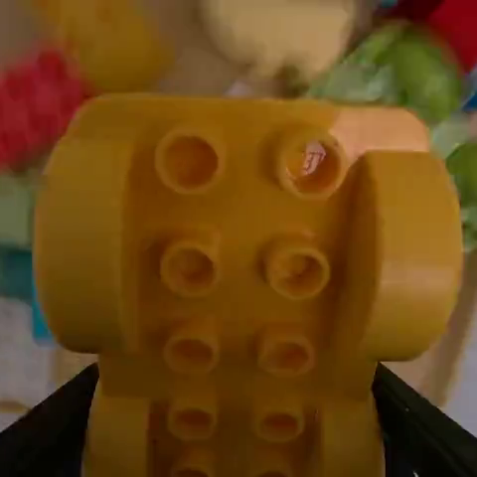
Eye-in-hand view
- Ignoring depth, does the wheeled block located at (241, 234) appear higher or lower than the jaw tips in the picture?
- Higher.
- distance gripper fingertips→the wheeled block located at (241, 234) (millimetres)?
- Around 52 millimetres.
